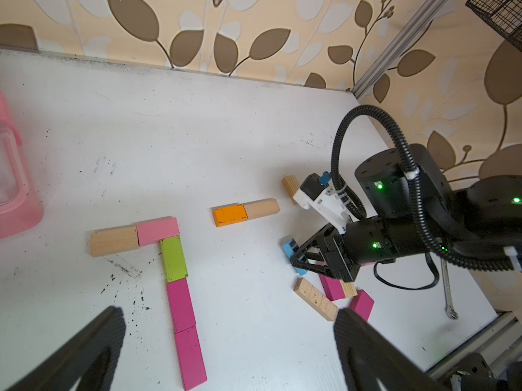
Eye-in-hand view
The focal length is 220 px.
- Distance from the end of the fingers to the orange block seen at (229,215), please. Answer in cm. Format: JSON
- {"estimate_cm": 28.8}
- Current distance from fingertips to the pink block seen at (158,230), in cm? Format: JSON
- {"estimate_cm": 26.1}
- Right or left: which way to slide the gripper toward the lime green block seen at (174,258)? Format: JSON
- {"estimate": "left"}
- What advance is still needed to bring the fingertips level with the plain wood block seen at (115,241), in cm? Format: JSON
- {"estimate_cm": 18.4}
- How far should the hand move laterally to line up with the plain wood block seen at (115,241), in cm? Format: JSON Count left as positive.
- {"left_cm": 16.3}
